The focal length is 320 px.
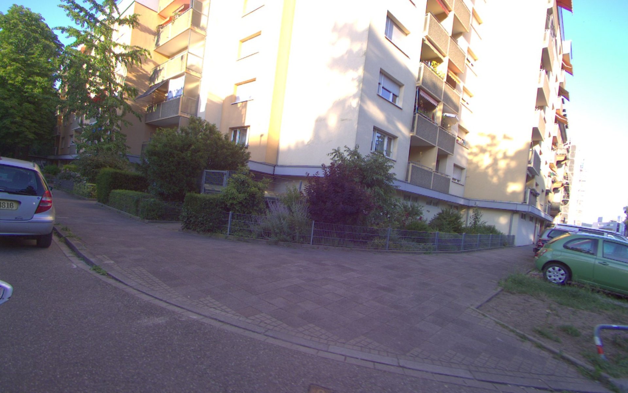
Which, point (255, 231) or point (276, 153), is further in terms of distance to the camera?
point (276, 153)

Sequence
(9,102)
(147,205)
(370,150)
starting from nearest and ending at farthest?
(147,205) → (370,150) → (9,102)

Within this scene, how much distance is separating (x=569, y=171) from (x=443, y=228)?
4403 centimetres

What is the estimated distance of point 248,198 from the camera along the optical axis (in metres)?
10.0

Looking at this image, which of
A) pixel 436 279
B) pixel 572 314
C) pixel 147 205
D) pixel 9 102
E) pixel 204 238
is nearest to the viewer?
pixel 572 314

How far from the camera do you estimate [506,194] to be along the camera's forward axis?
77.0 ft

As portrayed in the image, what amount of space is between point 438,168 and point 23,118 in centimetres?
3942

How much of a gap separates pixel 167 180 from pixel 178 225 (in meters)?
1.60

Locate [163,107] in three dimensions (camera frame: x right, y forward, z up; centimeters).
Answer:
(-1073, 2276, 659)

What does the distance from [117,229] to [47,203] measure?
3.59 metres

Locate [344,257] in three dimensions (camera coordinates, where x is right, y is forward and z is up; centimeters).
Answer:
(76, 859, -133)

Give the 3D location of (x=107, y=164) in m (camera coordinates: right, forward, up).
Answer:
(-11.45, 17.80, 2.14)

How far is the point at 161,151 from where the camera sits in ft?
37.4

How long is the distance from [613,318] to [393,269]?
4195 millimetres

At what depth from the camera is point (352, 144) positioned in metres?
15.0

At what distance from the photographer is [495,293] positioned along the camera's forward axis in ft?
22.1

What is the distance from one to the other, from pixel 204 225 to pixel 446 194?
651 inches

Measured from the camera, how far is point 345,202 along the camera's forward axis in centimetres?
961

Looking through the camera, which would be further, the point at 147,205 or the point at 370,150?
the point at 370,150

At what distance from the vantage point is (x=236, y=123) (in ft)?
67.1

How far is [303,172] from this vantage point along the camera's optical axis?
16.2 metres

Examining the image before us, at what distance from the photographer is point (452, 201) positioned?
868 inches
